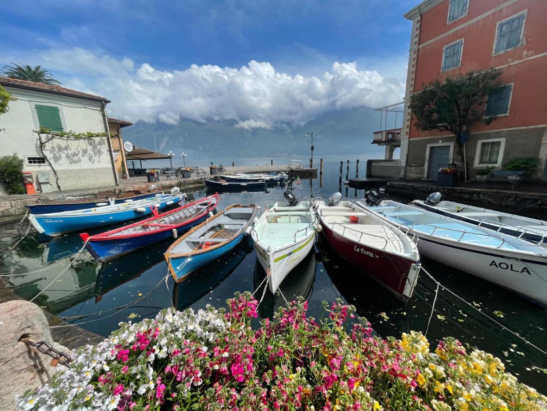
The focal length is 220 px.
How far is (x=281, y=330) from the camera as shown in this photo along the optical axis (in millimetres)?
2736

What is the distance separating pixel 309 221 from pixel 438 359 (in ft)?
22.3

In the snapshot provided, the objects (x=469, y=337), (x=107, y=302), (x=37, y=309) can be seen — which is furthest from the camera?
(x=107, y=302)

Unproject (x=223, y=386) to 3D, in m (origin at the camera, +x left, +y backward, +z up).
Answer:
(0.46, -2.00, -1.66)

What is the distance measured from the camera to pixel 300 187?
95.2 feet

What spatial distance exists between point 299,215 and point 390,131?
21.2m

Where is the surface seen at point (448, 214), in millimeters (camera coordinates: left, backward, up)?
(-7031, -8719, -375)

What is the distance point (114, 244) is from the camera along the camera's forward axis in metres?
7.91

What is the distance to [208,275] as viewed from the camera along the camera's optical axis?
717 centimetres

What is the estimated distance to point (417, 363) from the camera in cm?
219

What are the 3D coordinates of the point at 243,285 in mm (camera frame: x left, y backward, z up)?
(920, -6695, -2450)

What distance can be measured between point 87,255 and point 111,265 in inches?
67.0

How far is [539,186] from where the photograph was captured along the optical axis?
42.1 ft

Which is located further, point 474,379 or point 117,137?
point 117,137

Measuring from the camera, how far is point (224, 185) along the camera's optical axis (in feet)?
88.8

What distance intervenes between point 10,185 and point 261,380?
21.5m

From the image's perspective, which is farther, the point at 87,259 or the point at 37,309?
the point at 87,259

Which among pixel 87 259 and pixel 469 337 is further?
pixel 87 259

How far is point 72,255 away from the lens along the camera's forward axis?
8.84 m

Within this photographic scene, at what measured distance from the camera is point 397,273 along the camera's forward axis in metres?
5.37

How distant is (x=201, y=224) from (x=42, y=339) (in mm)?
7041

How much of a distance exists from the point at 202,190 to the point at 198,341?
89.4ft

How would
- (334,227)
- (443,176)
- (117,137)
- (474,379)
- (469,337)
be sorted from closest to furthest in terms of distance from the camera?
(474,379)
(469,337)
(334,227)
(443,176)
(117,137)
